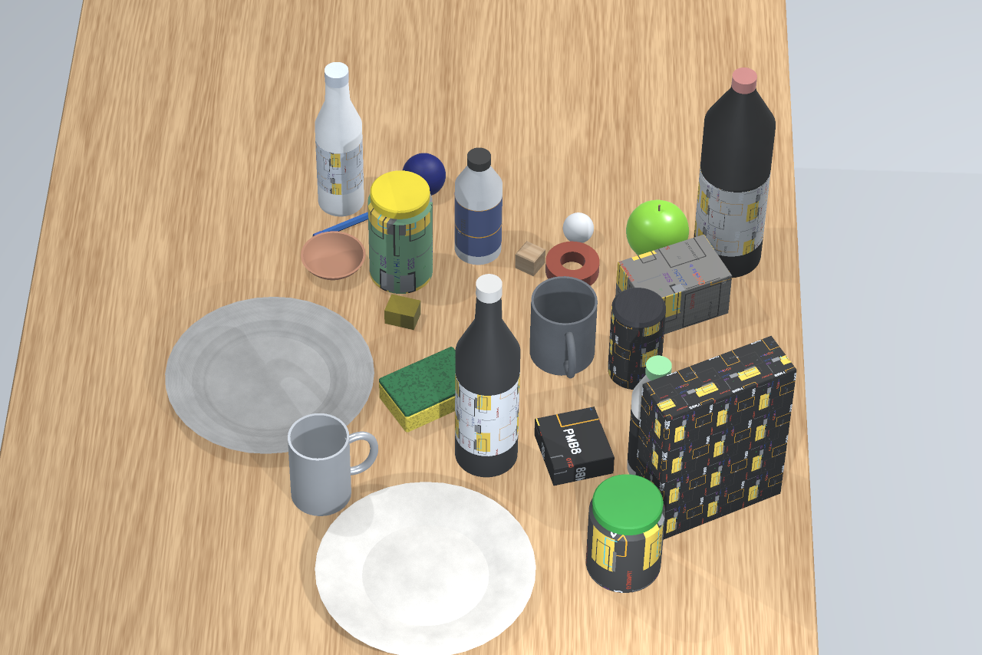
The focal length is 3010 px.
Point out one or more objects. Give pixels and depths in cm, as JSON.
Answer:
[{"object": "bottle", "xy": [339, 146], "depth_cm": 381.7}]

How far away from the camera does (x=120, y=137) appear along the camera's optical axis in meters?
4.004

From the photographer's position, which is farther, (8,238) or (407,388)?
(8,238)

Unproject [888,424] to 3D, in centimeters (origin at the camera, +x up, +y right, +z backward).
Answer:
(-14.4, 59.2, -448.3)

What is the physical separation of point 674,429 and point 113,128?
100.8 cm

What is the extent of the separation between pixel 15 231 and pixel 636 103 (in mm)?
1165

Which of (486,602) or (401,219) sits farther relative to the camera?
(401,219)

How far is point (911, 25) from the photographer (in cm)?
507.6

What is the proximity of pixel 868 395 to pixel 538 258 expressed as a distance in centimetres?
87.7

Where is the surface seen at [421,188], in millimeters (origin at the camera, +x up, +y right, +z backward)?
(173, -86, -3735)

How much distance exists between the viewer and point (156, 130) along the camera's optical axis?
401.5 cm

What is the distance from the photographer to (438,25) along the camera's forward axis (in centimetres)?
415.9

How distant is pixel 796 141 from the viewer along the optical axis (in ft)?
16.028

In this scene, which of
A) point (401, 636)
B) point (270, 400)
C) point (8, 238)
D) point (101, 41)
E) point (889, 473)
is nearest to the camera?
point (401, 636)

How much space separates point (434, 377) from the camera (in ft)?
12.070

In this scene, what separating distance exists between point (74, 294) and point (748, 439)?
2.955 feet

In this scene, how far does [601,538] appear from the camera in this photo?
3.442 m

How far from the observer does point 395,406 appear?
12.011 ft
